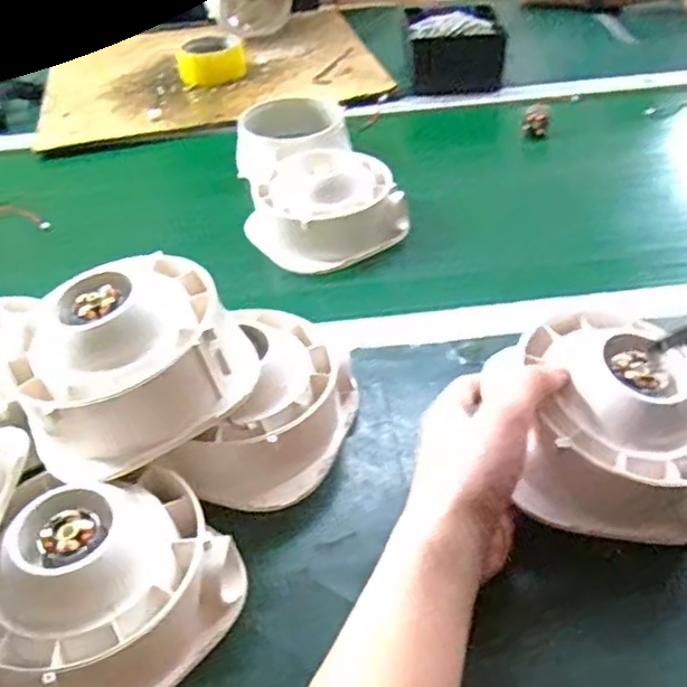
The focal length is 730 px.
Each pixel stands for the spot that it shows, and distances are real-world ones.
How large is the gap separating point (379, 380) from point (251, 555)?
15.7 cm

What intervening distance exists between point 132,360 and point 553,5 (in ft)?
3.463

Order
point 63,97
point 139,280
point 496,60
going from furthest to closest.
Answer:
1. point 63,97
2. point 496,60
3. point 139,280

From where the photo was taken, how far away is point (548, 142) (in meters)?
0.836

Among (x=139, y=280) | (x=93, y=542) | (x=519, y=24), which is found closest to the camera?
(x=93, y=542)

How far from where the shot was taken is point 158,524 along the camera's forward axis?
15.23 inches

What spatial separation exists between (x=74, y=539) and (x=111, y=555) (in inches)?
0.78

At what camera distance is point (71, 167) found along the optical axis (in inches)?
32.60

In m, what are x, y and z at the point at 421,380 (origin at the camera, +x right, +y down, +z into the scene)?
(0.056, 0.027, 0.523)

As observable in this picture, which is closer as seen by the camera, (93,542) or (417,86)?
(93,542)

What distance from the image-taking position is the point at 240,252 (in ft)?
2.374

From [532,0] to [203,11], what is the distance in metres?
0.529

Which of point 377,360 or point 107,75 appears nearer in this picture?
point 377,360

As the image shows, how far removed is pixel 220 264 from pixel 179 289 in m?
0.276

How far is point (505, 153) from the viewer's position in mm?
838

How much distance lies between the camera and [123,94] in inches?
38.44

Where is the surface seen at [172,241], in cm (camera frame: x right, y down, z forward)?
(-16.9, -10.2, 72.1)

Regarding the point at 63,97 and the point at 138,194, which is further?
the point at 63,97

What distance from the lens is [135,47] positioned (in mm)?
1085

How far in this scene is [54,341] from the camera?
1.372 ft

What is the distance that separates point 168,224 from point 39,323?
0.322 meters

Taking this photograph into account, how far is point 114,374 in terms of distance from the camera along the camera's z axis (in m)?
0.398

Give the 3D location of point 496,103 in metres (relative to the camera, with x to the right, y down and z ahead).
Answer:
(0.195, -0.306, 0.927)
